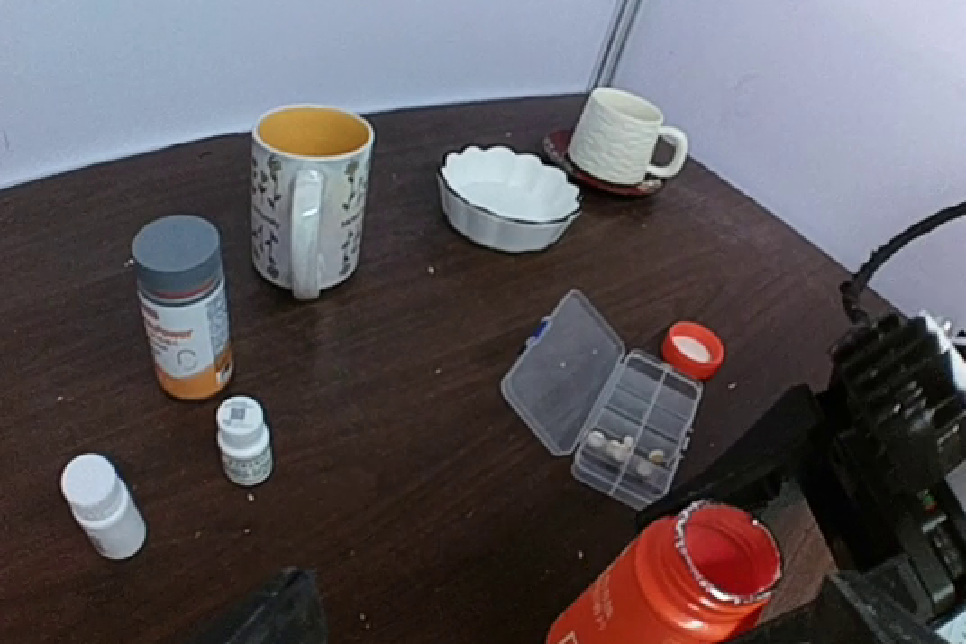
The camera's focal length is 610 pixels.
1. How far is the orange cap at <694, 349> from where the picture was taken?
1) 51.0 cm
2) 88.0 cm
1
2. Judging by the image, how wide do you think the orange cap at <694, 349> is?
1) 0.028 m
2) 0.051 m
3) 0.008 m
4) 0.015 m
2
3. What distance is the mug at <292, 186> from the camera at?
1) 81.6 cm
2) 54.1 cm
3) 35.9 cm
3
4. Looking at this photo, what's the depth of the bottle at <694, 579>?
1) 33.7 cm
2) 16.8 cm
2
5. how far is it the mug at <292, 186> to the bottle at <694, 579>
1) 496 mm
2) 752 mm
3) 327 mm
3
